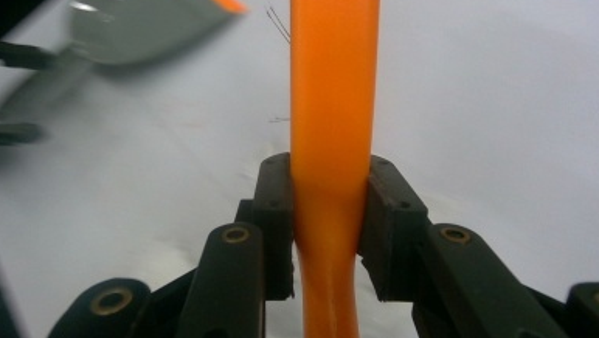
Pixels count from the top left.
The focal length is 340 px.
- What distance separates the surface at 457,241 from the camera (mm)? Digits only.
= 70
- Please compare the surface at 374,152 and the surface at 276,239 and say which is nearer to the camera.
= surface at 276,239
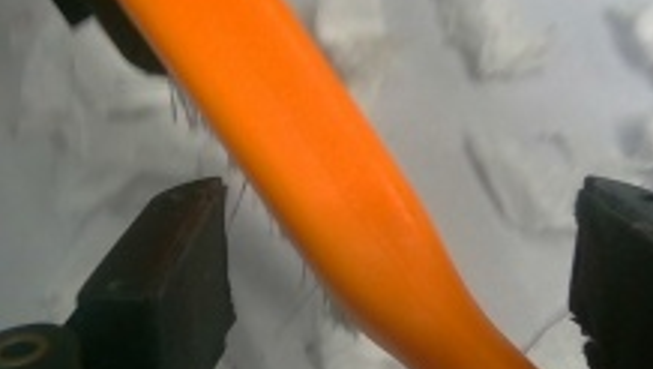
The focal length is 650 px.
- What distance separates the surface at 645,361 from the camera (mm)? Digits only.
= 81
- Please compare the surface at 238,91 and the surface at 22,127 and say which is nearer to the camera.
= surface at 238,91
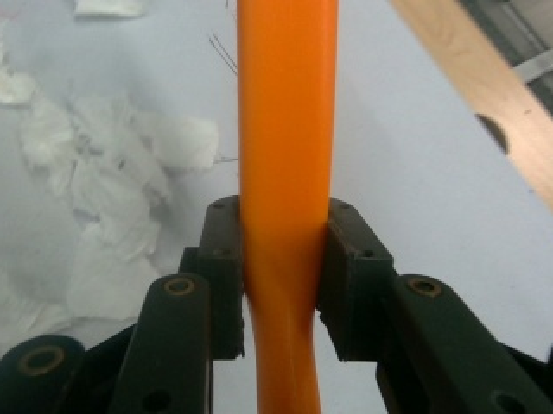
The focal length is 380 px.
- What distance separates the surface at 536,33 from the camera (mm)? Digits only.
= 1394
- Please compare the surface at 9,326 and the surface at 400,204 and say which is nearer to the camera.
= surface at 9,326
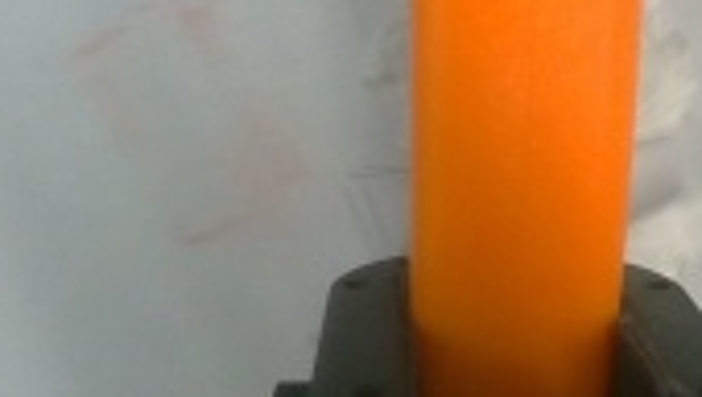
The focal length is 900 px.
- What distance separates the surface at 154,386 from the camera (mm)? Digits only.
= 166
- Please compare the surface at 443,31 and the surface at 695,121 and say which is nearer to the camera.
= surface at 443,31
